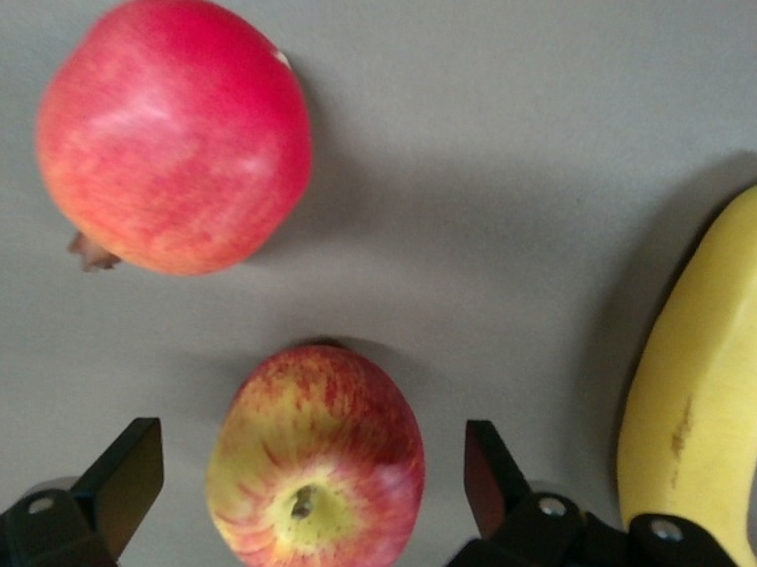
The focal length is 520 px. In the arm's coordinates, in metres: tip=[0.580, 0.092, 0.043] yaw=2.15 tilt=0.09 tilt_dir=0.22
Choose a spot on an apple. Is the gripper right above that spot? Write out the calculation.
Apple: pixel (316, 473)
Going straight down, the gripper lands at: (313, 448)
Offset right in the image: about 0.002 m
Offset up in the image: about 0.000 m
Image right, in the arm's axes = (cos(yaw), sin(yaw)) = (cos(2.15), sin(2.15)) = (-0.547, 0.837)
Image up, in the arm's axes = (-sin(yaw), cos(yaw)) = (-0.837, -0.547)
Move = offset right * image right + offset up * image up = 0.002 * (-0.547, 0.837) + 0.000 * (-0.837, -0.547) = (-0.001, 0.002) m
New position = tip + move = (0.580, 0.092) + (-0.001, 0.002) = (0.579, 0.094) m
Distance to move = sqrt((-0.001)^2 + 0.002^2) = 0.002 m
Lined up (within 0.02 m)? 0.002 < 0.02, so yes
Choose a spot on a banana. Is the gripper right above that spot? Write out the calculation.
Banana: pixel (693, 421)
Going straight down, the gripper lands at: (313, 448)
Offset right in the image: about 0.127 m
Offset up in the image: about 0.003 m
Image right, in the arm's axes = (cos(yaw), sin(yaw)) = (cos(2.15), sin(2.15)) = (-0.547, 0.837)
Image up, in the arm's axes = (-sin(yaw), cos(yaw)) = (-0.837, -0.547)
Move = offset right * image right + offset up * image up = 0.127 * (-0.547, 0.837) + 0.003 * (-0.837, -0.547) = (-0.072, 0.105) m
New position = tip + move = (0.580, 0.092) + (-0.072, 0.105) = (0.508, 0.197) m
Distance to move = sqrt((-0.072)^2 + 0.105^2) = 0.127 m
Lined up (within 0.02 m)? 0.127 >= 0.02, so no
